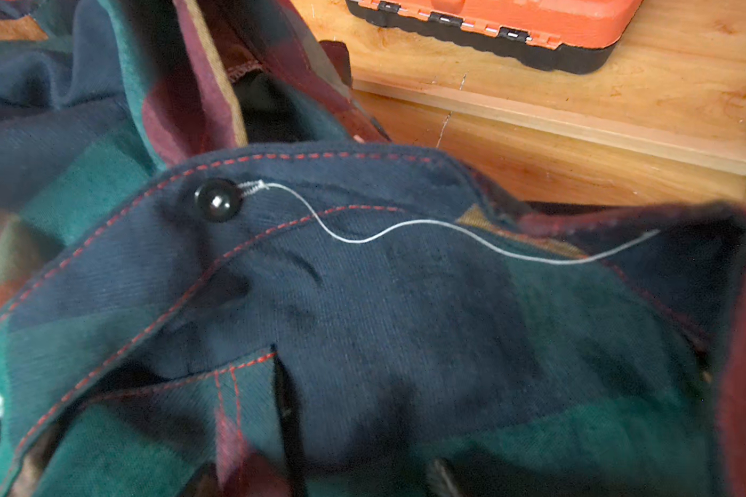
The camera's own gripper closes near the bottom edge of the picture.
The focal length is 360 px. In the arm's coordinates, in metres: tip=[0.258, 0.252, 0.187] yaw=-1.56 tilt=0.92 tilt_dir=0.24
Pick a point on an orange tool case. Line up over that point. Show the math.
Orange tool case: at (547, 14)
Spot straight below the gripper: (327, 479)
Error right in the picture: about 0.144 m
Error up in the picture: about 0.295 m
Picture right, in the arm's axes = (cos(yaw), sin(yaw)) = (cos(-1.56), sin(-1.56)) = (0.011, -1.000)
Picture up, in the arm's axes = (-sin(yaw), cos(yaw)) = (1.000, 0.011)
Move = error right * picture right + error up * picture up = 0.144 * (0.011, -1.000) + 0.295 * (1.000, 0.011) = (0.297, -0.141) m
New position = tip + move = (0.258, 0.252) + (0.297, -0.141) = (0.555, 0.111) m
Distance to move = sqrt(0.297^2 + (-0.141)^2) = 0.329 m
Lined up to begin with (within 0.02 m)? 0.329 >= 0.02, so no
